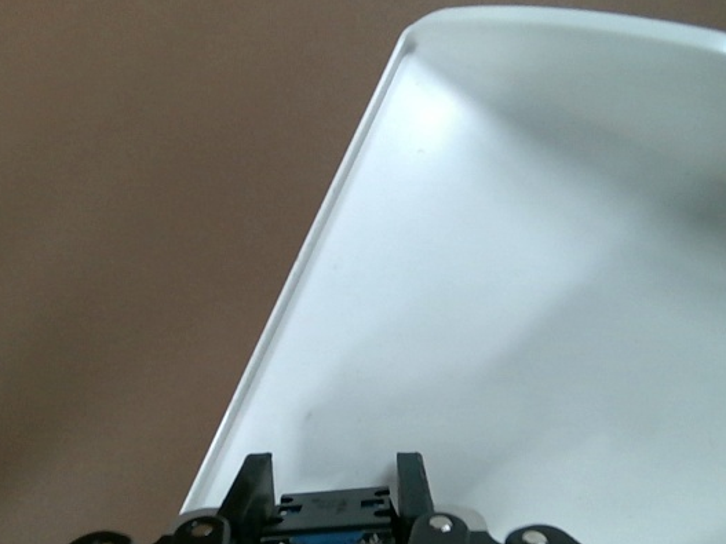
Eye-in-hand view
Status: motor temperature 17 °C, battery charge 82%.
Looking at this photo, what's the depth of pixel x=79, y=274 (centimetres)? Just the number. 33.9
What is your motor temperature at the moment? My motor temperature is 17 °C.
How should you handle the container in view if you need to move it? Grip it gently by its raised rim and lift it slowly, keeping it level.
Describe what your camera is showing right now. I see the smooth inside of a white container with a raised rim against a plain brown surface, with black gripper parts at the bottom edge.
i need the depth for pixel x=329, y=218
(in centimetres) Just the number. 14.8
Going by depth from the camera, is pixel x=126, y=386 the nearer one relative to pixel x=582, y=340? Yes or no? no
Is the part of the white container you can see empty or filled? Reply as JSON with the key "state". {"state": "empty"}
How much farther away does pixel x=302, y=210 sit than the tray floor located at x=544, y=311 (centimetres)? Just the number. 18.5
